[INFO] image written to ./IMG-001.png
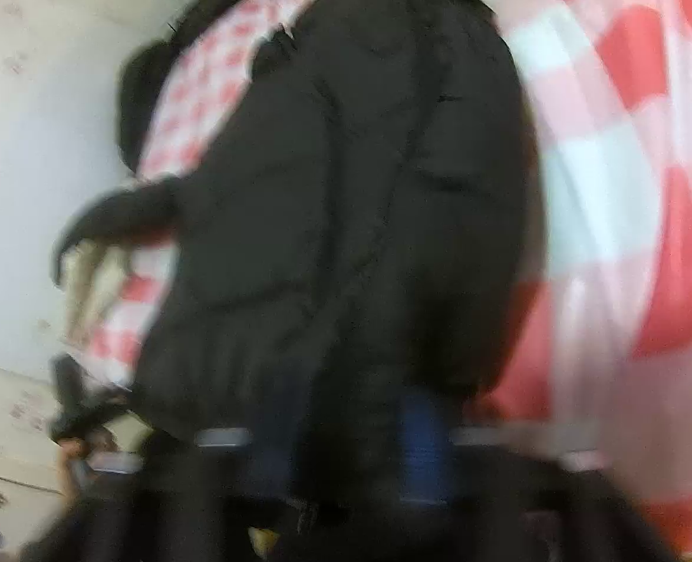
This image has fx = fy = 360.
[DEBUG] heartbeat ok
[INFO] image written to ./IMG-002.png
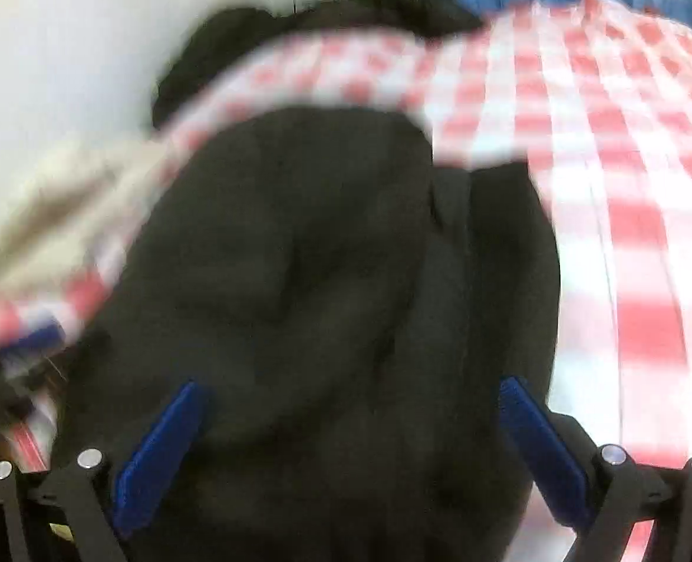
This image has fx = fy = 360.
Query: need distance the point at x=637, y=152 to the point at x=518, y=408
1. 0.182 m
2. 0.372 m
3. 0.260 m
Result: 2
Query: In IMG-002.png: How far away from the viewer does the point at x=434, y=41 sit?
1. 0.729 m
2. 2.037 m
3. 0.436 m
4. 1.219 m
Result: 1
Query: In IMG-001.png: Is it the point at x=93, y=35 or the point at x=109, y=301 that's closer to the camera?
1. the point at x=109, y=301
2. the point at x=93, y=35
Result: 1
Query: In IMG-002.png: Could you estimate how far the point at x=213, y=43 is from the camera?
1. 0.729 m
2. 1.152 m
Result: 1
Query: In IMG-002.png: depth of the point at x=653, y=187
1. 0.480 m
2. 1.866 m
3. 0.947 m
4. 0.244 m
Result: 4
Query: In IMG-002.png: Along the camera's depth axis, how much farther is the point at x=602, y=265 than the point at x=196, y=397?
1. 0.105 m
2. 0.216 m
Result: 1
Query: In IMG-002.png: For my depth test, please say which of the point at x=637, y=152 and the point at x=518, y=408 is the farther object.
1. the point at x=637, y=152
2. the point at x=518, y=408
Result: 1
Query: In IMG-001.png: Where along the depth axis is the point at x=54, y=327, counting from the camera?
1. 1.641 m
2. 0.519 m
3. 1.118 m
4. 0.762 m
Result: 4
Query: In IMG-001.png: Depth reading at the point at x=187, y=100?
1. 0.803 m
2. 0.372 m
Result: 1
